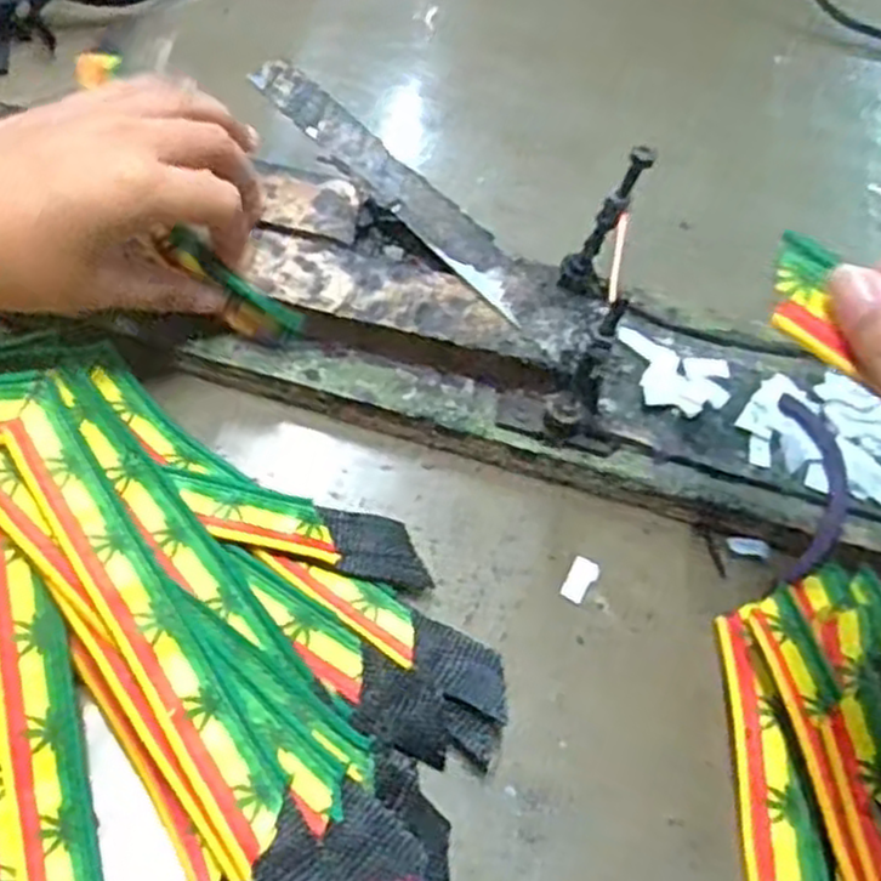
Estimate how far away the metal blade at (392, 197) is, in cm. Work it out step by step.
Edges: (250, 73), (518, 319)
True size ≈ 16.8 cm
Size in pixels = √((518 - 250)² + (319 - 73)²) = 364 px
Focal length ≈ 910 px
Depth = focal length · true size / size in pixels = 910 · 16.8 / 364 = 42.0 cm
